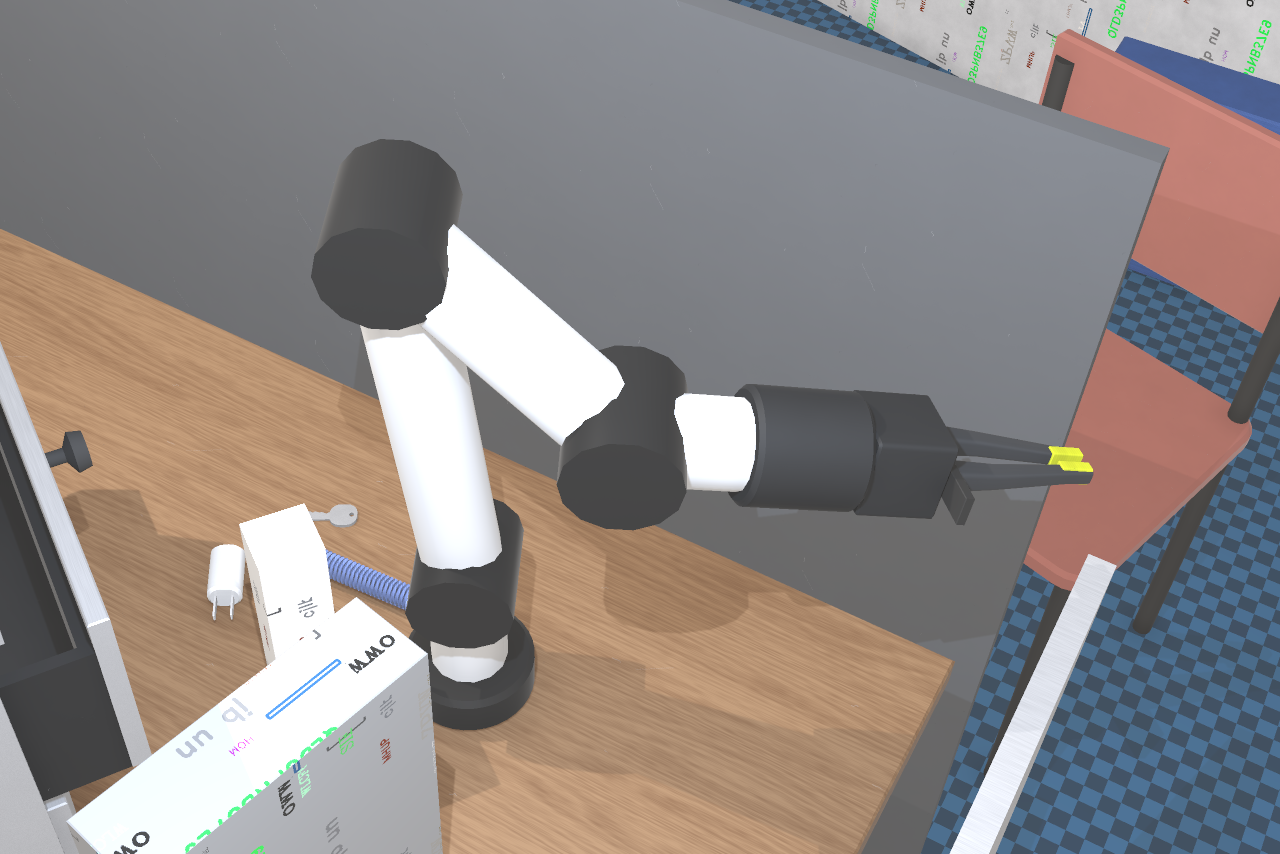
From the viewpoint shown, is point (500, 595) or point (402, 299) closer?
point (402, 299)

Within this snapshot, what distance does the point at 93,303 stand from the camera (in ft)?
4.74

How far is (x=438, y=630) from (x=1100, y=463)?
1202 millimetres

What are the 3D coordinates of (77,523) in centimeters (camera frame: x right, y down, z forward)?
(-44.7, 7.7, 126.6)

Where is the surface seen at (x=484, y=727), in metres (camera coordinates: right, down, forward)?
(-0.112, 0.216, 1.147)

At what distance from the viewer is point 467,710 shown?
3.702 feet

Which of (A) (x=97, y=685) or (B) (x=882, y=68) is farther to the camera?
(B) (x=882, y=68)

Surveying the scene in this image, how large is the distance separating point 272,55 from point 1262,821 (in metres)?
1.69

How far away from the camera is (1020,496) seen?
4.131ft

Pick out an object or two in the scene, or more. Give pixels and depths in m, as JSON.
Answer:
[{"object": "charger", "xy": [226, 577], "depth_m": 1.205}]

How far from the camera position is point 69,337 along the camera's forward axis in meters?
1.41

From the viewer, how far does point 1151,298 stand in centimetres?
297.6

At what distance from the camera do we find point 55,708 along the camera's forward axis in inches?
34.51

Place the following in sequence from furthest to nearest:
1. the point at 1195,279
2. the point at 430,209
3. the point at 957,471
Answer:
the point at 1195,279, the point at 957,471, the point at 430,209

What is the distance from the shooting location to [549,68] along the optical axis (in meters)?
1.22

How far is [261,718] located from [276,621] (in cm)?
21.4

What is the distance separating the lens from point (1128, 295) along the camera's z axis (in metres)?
2.98

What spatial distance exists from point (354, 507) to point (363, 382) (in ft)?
1.12
